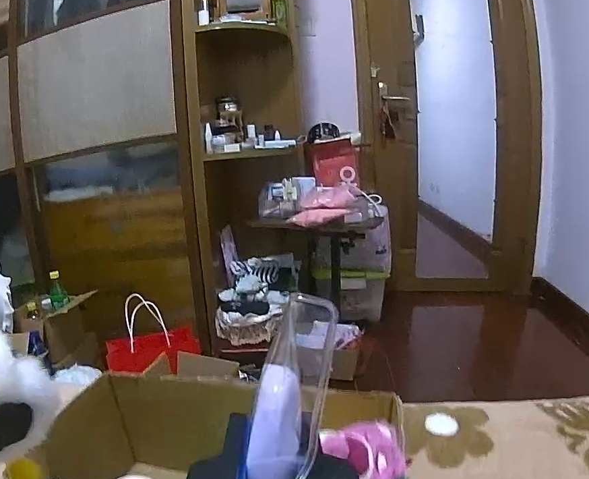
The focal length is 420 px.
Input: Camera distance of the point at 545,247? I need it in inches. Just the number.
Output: 74.0
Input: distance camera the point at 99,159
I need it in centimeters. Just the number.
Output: 142.6
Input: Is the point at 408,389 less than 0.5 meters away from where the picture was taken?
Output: No
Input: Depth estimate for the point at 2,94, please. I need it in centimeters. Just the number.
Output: 127.6
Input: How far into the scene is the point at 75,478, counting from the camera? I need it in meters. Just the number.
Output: 0.254
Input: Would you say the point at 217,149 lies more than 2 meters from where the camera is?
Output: No
